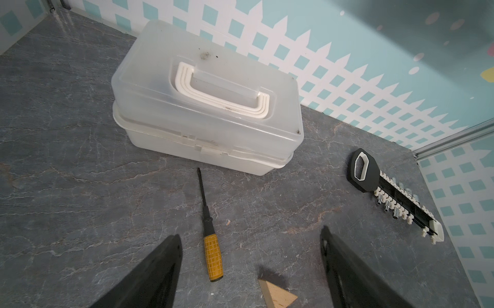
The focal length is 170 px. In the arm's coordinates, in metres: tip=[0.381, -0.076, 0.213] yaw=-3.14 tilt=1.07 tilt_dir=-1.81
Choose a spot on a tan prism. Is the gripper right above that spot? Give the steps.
Tan prism: pixel (276, 294)
Going straight down, the gripper lands at: (196, 257)
Offset right in the picture ≈ 0.116 m
Offset up in the picture ≈ -0.043 m
Picture right, in the arm's axes = (cos(yaw), sin(yaw)) = (cos(-3.14), sin(-3.14)) = (-1.000, -0.002)
Picture up, in the arm's axes = (-sin(yaw), cos(yaw)) = (0.002, -1.000)
Move = offset right · picture right + offset up · picture up = 0.116 · (-1.000, -0.002) + (-0.043) · (0.002, -1.000) = (-0.116, 0.043) m
Goal = tip + move = (0.381, -0.076) + (-0.116, 0.043) = (0.265, -0.033) m
Distance to move = √((-0.116)² + 0.043²) = 0.124 m
Lined up (within 0.02 m)? 0.124 ≥ 0.02, so no
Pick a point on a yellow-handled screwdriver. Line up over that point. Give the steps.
Yellow-handled screwdriver: pixel (211, 253)
Going straight down, the gripper lands at: (196, 257)
Offset right in the picture ≈ 0.018 m
Offset up in the picture ≈ 0.004 m
Picture right, in the arm's axes = (cos(yaw), sin(yaw)) = (cos(-3.14), sin(-3.14)) = (-1.000, -0.002)
Picture up, in the arm's axes = (-sin(yaw), cos(yaw)) = (0.002, -1.000)
Move = offset right · picture right + offset up · picture up = 0.018 · (-1.000, -0.002) + 0.004 · (0.002, -1.000) = (-0.018, -0.004) m
Goal = tip + move = (0.381, -0.076) + (-0.018, -0.004) = (0.363, -0.080) m
Distance to move = √((-0.018)² + (-0.004)²) = 0.018 m
Lined up before moving (within 0.02 m)? 0.018 < 0.02, so yes
